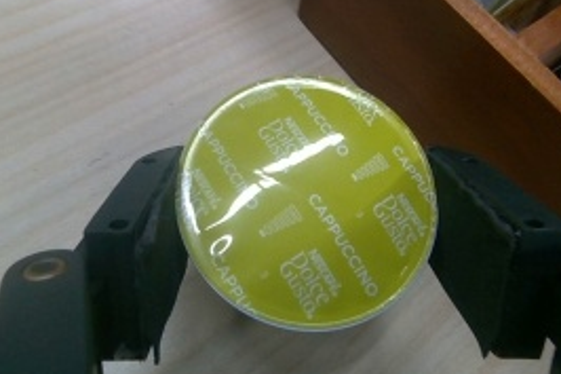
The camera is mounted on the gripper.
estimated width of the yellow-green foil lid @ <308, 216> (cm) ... 4.8
